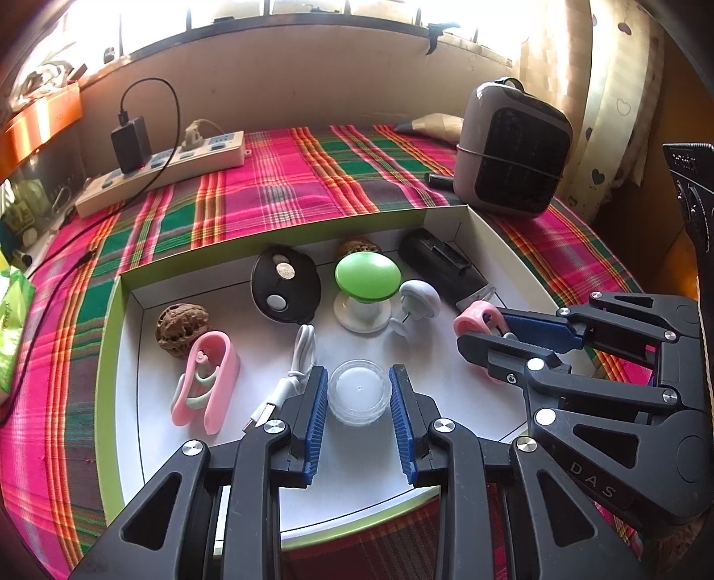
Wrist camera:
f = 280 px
<question>How wide is the black oval case at 301,292, for grasping purposes (metres)? Return JSON.</question>
<answer>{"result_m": 0.039}</answer>
<question>What depth does the camera see the walnut at 182,323 at (metres)? Return JSON.</question>
<answer>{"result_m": 0.113}</answer>
